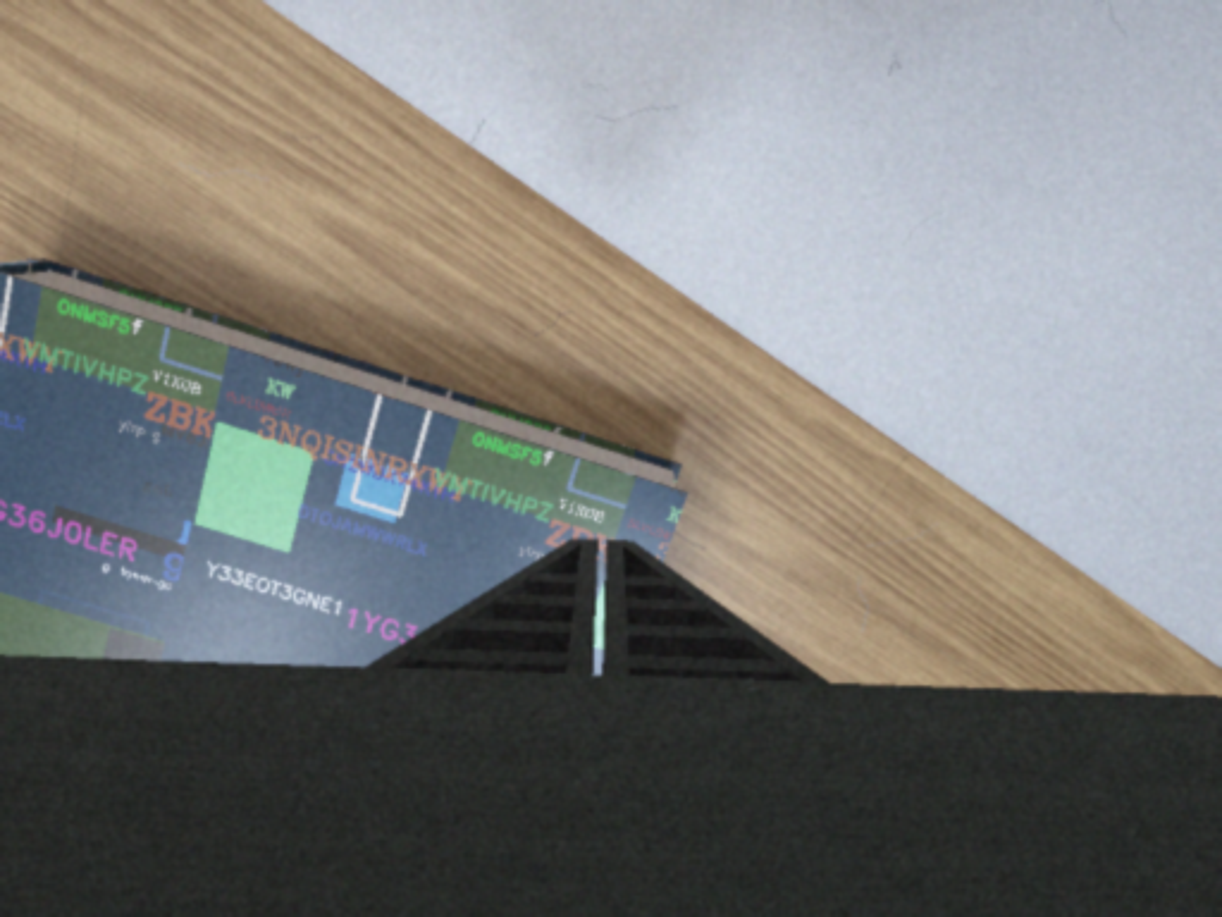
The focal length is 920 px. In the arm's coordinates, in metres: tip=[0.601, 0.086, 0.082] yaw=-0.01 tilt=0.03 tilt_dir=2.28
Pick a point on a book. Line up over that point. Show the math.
Book: at (266, 485)
Where the gripper would land: (613, 423)
Gap right in the image ≈ -0.070 m
Gap up in the image ≈ -0.011 m
Image right, in the arm's axes = (cos(yaw), sin(yaw)) = (cos(-0.01), sin(-0.01)) = (1.000, -0.010)
Image up, in the arm's axes = (-sin(yaw), cos(yaw)) = (0.010, 1.000)
Move = gap right * image right + gap up * image up = -0.070 * (1.000, -0.010) + (-0.011) * (0.010, 1.000) = (-0.070, -0.010) m
New position = tip + move = (0.601, 0.086) + (-0.070, -0.010) = (0.531, 0.076) m
Length of the move = sqrt((-0.070)^2 + (-0.010)^2) = 0.071 m
Already lined up (within 0.02 m)? 0.071 >= 0.02, so no
